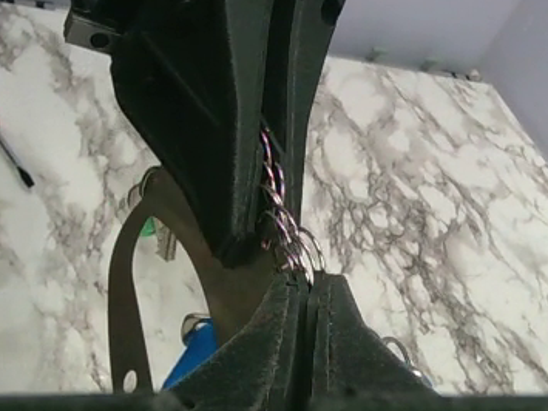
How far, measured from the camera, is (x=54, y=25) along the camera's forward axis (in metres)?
0.667

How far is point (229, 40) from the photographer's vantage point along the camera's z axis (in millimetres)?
167

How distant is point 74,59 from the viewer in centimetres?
64.0

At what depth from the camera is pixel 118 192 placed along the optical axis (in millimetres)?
538

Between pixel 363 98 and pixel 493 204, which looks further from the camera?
pixel 363 98

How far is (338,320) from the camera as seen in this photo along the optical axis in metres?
0.106

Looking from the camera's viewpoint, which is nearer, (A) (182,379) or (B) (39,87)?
(A) (182,379)

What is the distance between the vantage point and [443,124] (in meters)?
0.806

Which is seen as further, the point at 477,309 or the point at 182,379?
the point at 477,309

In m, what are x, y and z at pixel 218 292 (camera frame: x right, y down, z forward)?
(-0.016, 0.027, 0.187)

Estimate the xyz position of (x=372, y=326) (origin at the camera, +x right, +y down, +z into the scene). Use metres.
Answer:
(0.087, 0.107, 0.526)

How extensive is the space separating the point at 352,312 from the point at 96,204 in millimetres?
440

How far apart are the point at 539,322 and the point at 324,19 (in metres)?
0.516

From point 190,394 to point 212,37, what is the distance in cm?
11.9

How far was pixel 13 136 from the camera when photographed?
54.3 cm

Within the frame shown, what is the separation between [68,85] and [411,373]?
0.588 m

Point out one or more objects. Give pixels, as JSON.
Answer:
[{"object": "blue key", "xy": [189, 357]}, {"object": "grey oval keyring", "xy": [314, 249]}]

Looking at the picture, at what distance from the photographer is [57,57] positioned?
63.3 cm
